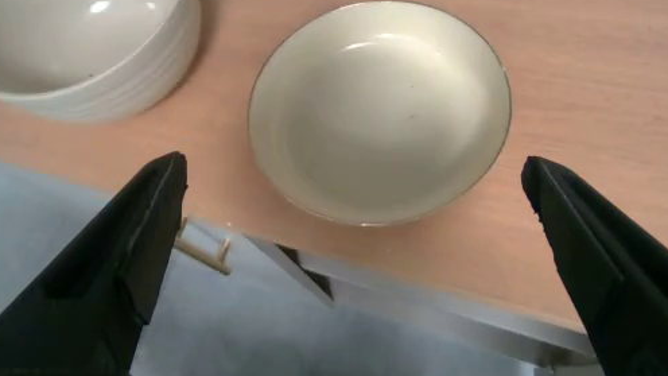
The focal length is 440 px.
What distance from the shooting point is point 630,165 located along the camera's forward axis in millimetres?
242

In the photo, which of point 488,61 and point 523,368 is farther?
point 523,368

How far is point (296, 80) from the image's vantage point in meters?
0.296

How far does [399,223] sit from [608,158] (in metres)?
0.122

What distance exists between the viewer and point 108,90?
241mm

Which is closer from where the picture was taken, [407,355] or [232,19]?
[232,19]

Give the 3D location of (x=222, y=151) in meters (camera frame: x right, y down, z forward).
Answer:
(-0.071, -0.023, 0.280)

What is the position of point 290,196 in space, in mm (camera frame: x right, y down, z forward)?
(-24, 4, 241)

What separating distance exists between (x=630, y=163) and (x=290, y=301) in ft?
2.873

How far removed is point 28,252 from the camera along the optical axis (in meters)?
0.649

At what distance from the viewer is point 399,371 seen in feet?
3.090

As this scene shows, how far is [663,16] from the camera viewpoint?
0.283m

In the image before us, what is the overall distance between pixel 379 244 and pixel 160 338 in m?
0.976

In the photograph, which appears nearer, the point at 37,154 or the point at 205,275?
the point at 37,154

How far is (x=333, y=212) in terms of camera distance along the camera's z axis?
0.243 meters

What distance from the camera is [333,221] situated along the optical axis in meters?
0.242

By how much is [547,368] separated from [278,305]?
563mm

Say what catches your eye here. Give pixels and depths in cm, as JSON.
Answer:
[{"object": "shallow bowl", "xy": [377, 112], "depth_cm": 27.7}]
